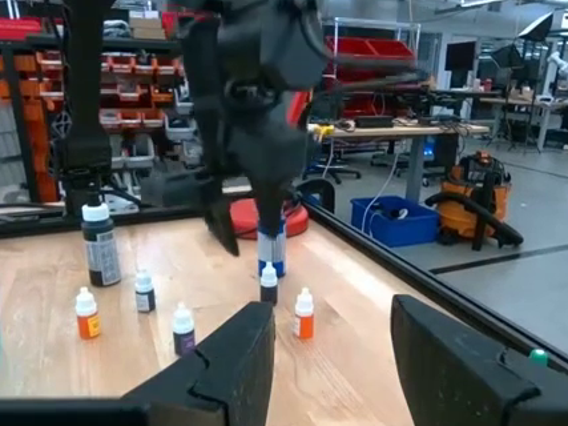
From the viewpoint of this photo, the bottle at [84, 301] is 40.1 cm away.
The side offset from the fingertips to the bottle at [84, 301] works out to 20.5 cm to the left.
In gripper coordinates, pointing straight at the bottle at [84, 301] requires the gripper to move down.
